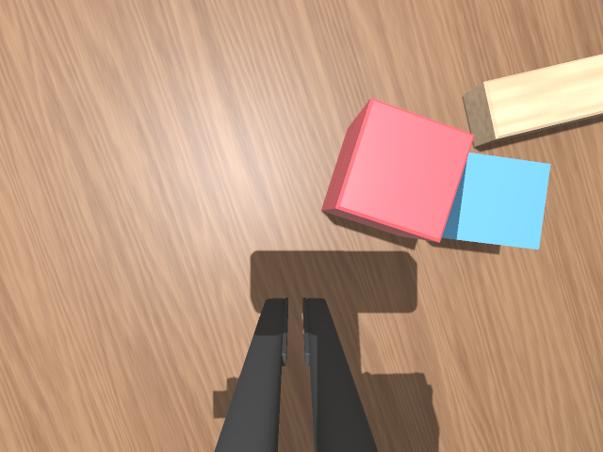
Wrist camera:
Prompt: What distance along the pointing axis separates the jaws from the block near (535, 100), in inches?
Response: 1.8 in.

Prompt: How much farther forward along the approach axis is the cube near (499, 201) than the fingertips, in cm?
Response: 1.6 cm.

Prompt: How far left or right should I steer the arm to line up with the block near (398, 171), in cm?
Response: 3.6 cm right.

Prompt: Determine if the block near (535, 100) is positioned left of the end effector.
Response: No.

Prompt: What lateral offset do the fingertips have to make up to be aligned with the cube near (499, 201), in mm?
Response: 78 mm right.

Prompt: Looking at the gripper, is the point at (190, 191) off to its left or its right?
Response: Left.

